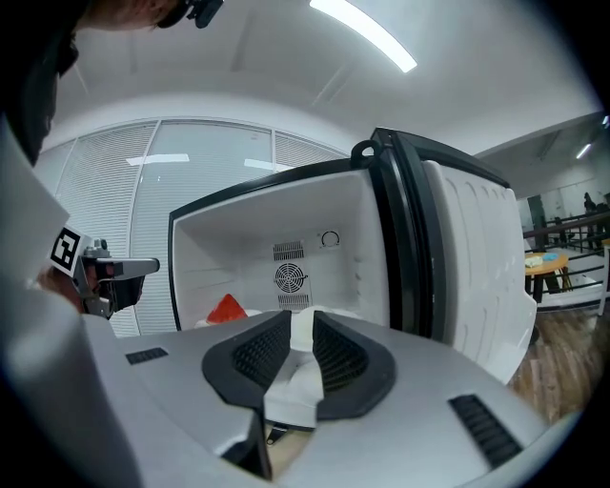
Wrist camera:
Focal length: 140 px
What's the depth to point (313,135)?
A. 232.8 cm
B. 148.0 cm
B.
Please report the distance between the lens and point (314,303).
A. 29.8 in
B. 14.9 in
B.
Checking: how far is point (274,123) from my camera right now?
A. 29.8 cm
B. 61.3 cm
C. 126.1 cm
C.
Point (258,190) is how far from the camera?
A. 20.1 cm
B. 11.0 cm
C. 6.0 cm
A.
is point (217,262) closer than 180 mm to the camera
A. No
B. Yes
A.
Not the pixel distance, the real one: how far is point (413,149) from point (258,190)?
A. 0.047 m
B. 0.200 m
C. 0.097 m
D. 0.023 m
B.
